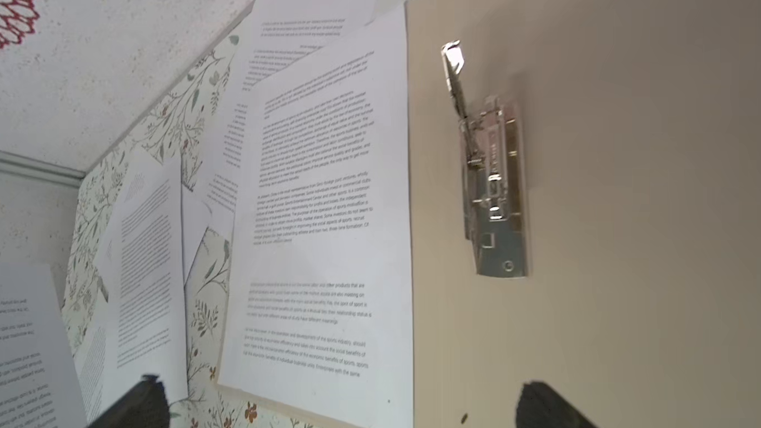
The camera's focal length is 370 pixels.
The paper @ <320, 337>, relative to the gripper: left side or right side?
left
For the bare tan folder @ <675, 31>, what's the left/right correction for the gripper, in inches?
right 6.7 in
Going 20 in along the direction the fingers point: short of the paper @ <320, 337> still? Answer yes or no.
no
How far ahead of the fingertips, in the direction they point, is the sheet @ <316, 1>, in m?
0.372 m
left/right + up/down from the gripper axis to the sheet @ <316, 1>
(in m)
left 0.024 m / up 0.077 m
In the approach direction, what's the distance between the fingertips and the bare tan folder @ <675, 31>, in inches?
5.4 in
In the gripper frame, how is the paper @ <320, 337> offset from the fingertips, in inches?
left 0.6 in / down 5.6 in / forward 6.0 in
